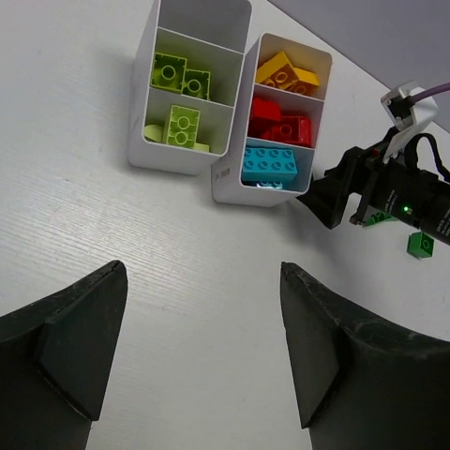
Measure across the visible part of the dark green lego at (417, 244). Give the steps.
Actual span ≈ 4.0 cm
Opposite edges: (408, 243), (434, 247)
Span in the image = sqrt((434 - 408)^2 + (247 - 243)^2) = 26 px
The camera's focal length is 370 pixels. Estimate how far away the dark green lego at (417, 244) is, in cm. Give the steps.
Depth = focal length * actual span / span in the image = 370 * 4.0 / 26 = 56.9 cm
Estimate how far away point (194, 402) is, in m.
0.403
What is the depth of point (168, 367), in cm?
39.8
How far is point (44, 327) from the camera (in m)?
0.080
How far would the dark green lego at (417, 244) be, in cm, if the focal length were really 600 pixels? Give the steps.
Depth = focal length * actual span / span in the image = 600 * 4.0 / 26 = 92.3 cm
